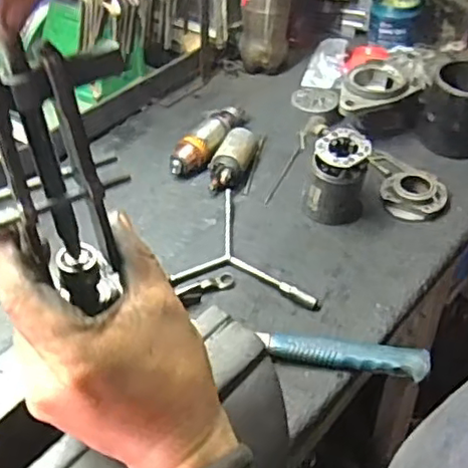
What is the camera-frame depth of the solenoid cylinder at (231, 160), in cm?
99.1
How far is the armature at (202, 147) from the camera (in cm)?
103.4
